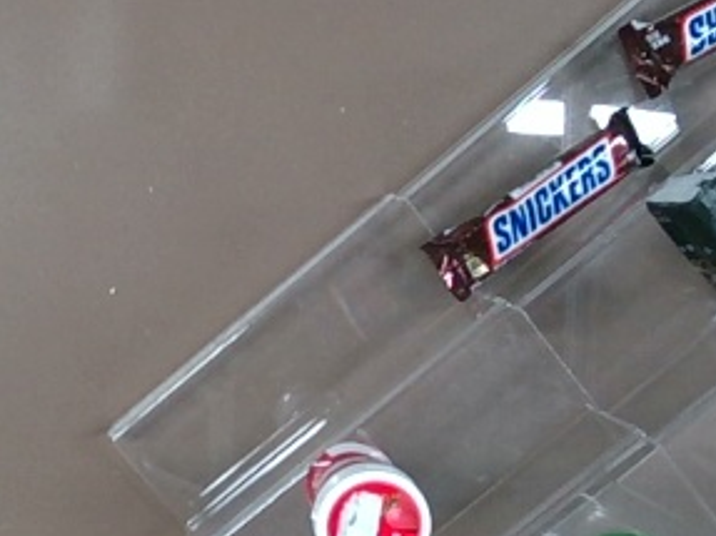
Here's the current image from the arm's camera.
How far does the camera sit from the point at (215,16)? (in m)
0.591 metres
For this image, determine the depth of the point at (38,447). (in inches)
22.8 inches
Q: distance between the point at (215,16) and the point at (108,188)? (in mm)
118 millimetres
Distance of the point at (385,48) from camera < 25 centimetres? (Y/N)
N
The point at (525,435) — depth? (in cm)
61.3 centimetres
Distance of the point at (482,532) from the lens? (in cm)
59.2 centimetres
